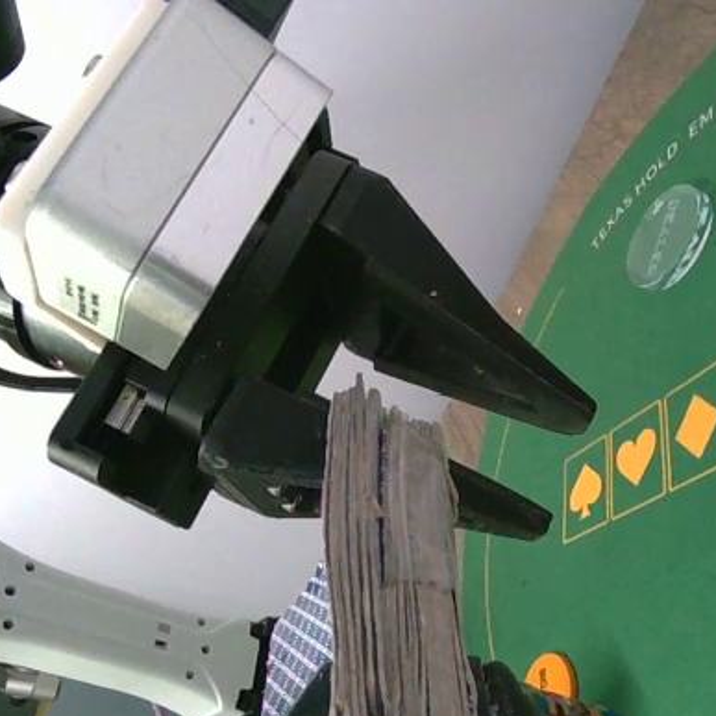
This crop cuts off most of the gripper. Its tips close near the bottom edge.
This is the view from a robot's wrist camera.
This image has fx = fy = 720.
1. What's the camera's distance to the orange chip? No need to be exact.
39 cm
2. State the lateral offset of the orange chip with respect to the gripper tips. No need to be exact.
right 8 cm
